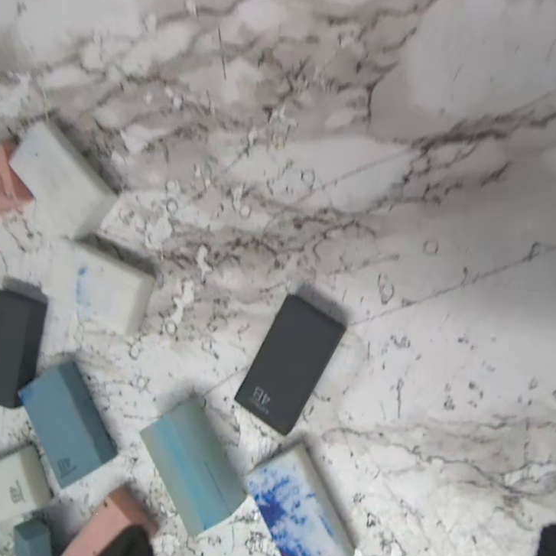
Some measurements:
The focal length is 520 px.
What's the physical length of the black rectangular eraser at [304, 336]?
about 4.5 centimetres
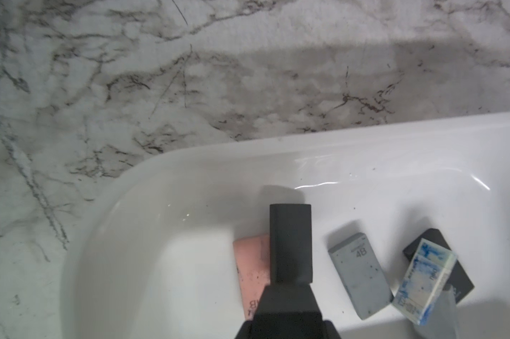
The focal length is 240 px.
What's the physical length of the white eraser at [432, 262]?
about 4.3 centimetres
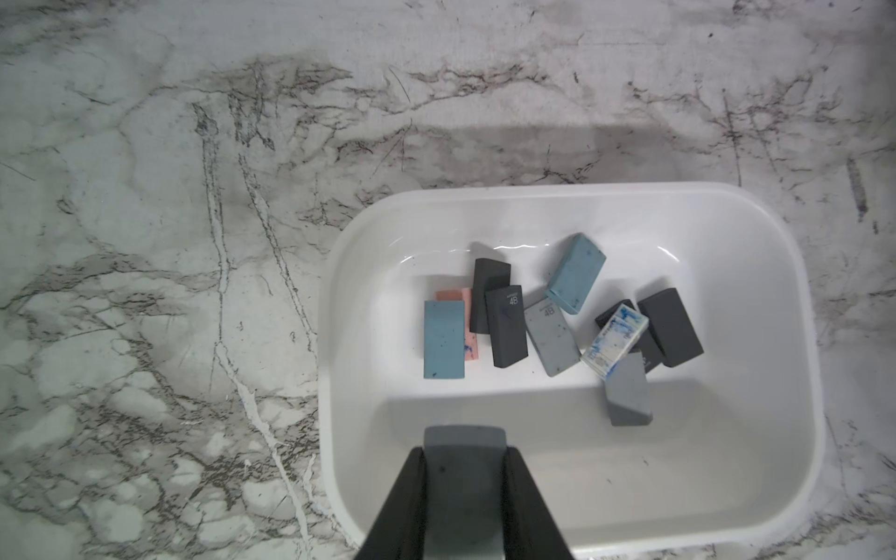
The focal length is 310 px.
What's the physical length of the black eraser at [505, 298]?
about 4.3 centimetres
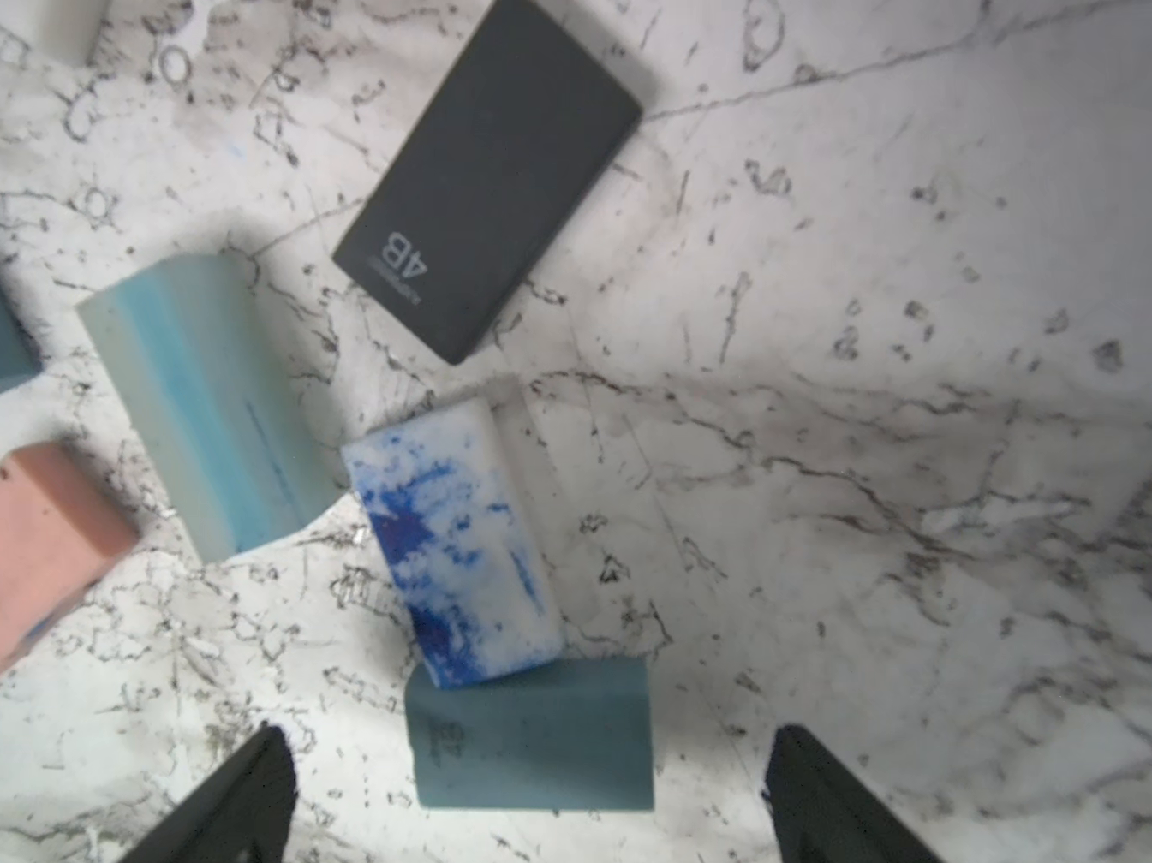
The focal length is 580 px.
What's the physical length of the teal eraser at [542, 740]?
about 4.4 centimetres
